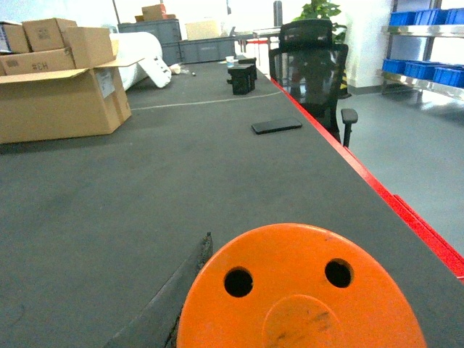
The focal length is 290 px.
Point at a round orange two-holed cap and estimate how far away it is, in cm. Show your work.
Location: (287, 286)
Edges: (192, 285), (396, 285)
Apparent size = 396 - 192 = 204 px
Actual size ≈ 5.3 cm
Depth = focal length * actual size / apparent size = 290 * 5.3 / 204 = 7.5 cm
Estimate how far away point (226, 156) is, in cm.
86.7
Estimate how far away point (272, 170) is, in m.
0.769
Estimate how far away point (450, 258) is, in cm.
45.7
